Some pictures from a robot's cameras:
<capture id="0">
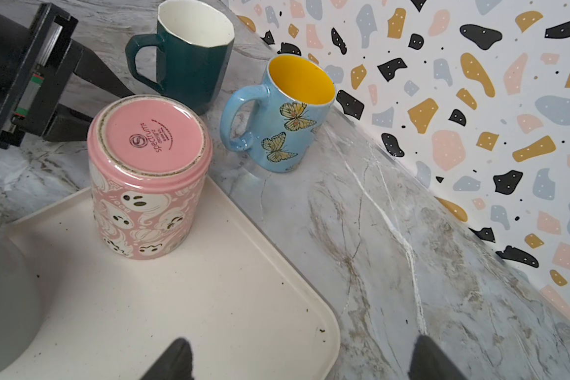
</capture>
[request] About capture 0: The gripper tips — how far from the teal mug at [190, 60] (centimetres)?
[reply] Approximately 33cm.
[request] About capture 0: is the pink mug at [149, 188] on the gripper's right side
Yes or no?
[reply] No.
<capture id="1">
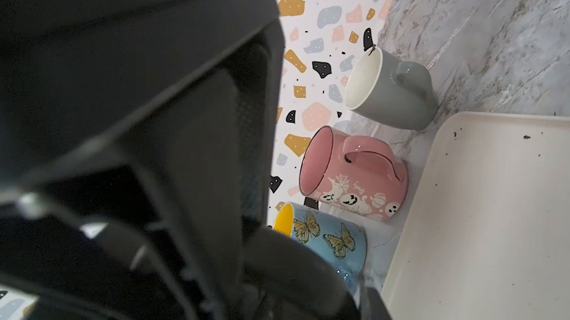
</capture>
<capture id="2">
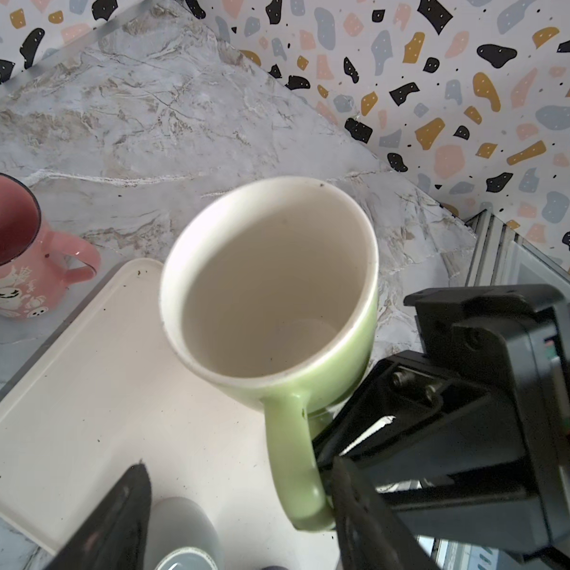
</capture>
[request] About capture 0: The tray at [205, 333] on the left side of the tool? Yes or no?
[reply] Yes.
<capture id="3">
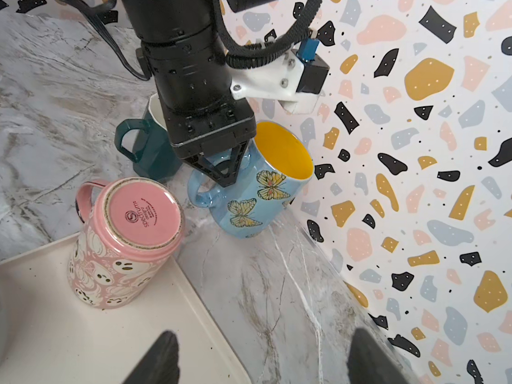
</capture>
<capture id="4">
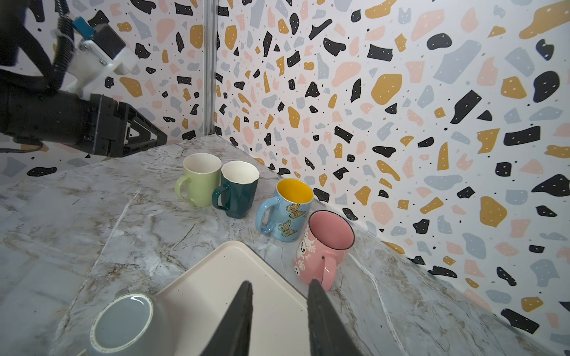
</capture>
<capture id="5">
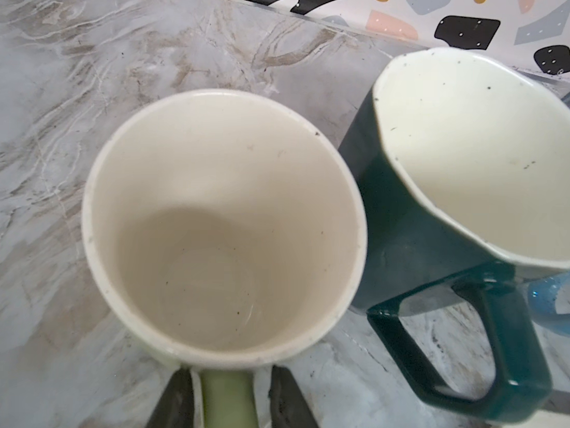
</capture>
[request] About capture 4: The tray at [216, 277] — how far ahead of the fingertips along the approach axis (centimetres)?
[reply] About 19cm, forward only.
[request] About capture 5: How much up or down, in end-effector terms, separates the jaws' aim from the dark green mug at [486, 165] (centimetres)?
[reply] Offset is 3cm up.
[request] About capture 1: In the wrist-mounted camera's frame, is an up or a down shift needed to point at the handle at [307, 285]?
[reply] Direction: up.
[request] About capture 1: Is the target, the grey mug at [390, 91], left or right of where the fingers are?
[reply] Pretty sure it's right.
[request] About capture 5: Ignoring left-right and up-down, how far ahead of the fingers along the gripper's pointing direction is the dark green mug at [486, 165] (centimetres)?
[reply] 7cm from the fingertips.
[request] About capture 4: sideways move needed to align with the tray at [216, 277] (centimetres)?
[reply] It's 11cm left.
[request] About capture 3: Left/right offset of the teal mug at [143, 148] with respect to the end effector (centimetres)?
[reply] Something like 16cm left.
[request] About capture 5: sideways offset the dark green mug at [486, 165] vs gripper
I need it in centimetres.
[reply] Estimate: 11cm right.
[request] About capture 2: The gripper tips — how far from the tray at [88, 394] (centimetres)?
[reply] approx 29cm
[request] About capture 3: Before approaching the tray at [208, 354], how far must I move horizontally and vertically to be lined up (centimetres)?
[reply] The move is 6cm left and 26cm down.
